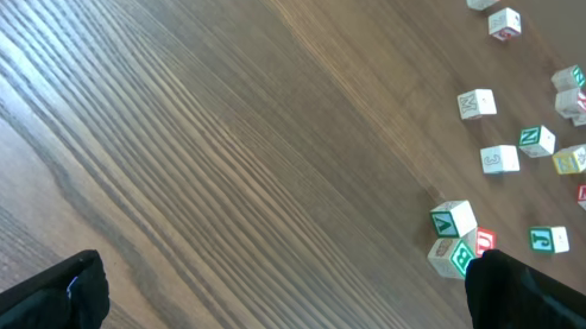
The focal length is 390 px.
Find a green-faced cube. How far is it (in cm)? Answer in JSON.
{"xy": [536, 138], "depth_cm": 49.4}
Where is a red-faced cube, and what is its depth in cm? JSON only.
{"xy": [480, 239], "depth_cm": 39.8}
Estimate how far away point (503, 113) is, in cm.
50.5
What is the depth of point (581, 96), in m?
0.564
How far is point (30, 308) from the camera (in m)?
0.069
